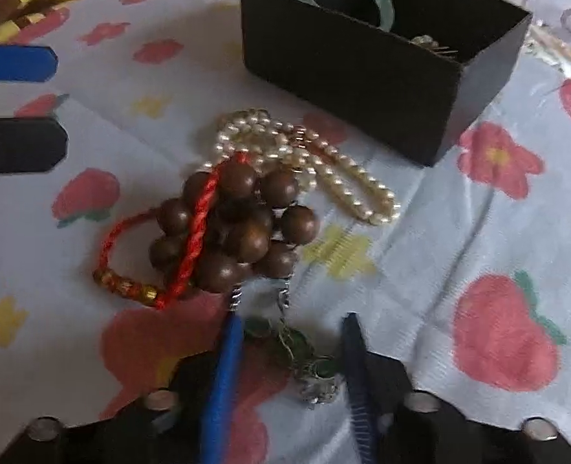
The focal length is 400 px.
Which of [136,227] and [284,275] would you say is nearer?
[284,275]

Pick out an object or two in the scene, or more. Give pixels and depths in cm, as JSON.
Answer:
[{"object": "green trinket", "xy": [300, 354], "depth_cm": 12.3}]

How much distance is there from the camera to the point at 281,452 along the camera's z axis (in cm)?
10.6

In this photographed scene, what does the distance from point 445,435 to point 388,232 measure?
0.098 metres

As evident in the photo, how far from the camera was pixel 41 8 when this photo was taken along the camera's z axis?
54.7 centimetres

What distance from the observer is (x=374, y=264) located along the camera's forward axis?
14.6 cm

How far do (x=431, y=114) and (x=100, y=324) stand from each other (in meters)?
0.155

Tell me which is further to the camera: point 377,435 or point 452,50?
point 452,50

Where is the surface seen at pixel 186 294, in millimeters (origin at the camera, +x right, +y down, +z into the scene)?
(-35, 22, 136)

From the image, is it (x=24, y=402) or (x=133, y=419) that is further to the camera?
(x=24, y=402)

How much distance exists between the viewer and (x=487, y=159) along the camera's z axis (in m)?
0.183

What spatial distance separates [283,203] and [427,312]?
0.210 feet

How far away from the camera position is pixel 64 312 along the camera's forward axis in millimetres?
133

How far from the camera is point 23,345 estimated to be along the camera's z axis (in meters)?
0.123

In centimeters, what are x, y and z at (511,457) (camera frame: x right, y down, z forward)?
(4.8, 4.9, 6.5)

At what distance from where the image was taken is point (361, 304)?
13.7 cm

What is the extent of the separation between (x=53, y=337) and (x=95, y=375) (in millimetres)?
24

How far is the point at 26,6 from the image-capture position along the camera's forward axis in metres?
0.516
